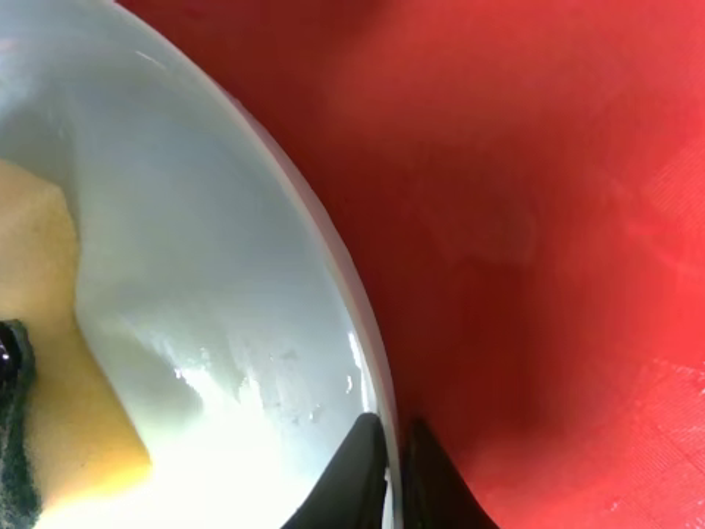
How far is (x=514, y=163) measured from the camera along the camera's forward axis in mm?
82

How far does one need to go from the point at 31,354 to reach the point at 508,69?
0.425ft

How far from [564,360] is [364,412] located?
42 millimetres

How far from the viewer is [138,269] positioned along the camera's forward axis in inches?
4.52

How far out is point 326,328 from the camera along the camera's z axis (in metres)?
0.099

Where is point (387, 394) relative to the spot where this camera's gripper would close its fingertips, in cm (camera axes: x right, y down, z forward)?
(0.0, -0.8, 0.1)

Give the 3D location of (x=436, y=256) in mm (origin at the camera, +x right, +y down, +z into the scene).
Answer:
(17, -2, 92)

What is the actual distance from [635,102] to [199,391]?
0.107 m

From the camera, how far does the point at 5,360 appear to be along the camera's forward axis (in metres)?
0.124

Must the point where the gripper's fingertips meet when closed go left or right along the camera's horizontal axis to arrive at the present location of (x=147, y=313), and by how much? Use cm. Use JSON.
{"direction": "left", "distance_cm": 5.5}

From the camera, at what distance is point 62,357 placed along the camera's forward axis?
4.94 inches

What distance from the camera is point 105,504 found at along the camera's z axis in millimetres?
128

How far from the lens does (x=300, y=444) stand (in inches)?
4.24

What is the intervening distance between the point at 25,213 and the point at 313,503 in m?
0.096

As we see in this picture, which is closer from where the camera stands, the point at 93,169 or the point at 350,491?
the point at 350,491

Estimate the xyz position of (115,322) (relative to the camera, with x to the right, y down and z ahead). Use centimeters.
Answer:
(-5.8, 1.4, 12.1)

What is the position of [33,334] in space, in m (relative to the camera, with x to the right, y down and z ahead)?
(-0.078, 0.017, 0.123)

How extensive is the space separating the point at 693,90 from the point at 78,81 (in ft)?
0.398

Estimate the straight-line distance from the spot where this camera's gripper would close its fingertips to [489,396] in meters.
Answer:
0.022

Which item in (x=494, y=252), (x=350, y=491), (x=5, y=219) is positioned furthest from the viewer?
(x=5, y=219)

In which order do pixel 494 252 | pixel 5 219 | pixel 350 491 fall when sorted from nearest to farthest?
pixel 350 491
pixel 494 252
pixel 5 219

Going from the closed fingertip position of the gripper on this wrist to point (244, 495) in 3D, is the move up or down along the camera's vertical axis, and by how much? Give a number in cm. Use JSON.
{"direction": "down", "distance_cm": 2.2}

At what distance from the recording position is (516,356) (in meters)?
0.089

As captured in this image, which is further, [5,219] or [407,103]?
[5,219]

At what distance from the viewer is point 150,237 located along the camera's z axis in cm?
11.2

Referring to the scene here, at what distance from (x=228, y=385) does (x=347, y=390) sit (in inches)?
1.16

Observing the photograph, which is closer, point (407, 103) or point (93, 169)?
point (407, 103)
